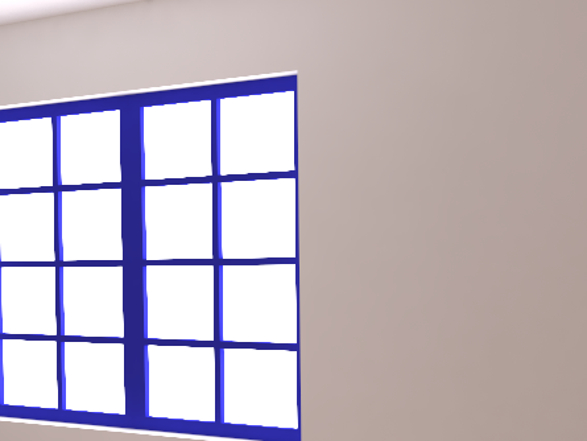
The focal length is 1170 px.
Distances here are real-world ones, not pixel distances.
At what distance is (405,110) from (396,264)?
548 mm

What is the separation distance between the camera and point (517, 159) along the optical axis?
4.07 metres

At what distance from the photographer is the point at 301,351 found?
4452 millimetres

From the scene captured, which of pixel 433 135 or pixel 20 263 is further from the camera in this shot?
pixel 20 263

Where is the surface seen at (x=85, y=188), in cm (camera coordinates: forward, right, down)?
(510, -91, -14)

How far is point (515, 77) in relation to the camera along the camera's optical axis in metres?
4.08

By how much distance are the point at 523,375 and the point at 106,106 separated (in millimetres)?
2132

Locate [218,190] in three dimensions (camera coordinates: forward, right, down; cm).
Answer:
(477, -31, -12)

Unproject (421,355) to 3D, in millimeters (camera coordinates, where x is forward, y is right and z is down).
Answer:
(4219, 451, 482)

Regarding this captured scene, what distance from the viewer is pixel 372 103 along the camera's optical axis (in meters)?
4.33

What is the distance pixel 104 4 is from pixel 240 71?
28.0 inches

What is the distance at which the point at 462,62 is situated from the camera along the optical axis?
13.7 feet

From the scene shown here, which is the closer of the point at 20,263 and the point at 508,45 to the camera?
the point at 508,45

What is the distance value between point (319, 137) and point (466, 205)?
2.05 feet

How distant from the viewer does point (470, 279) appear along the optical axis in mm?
4139

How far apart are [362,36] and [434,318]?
105 centimetres

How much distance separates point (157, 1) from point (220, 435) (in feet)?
5.85

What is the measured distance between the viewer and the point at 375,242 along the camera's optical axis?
4313 mm

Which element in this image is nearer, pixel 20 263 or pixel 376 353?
pixel 376 353

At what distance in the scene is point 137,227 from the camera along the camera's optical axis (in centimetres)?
496

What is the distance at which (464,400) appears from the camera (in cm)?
414
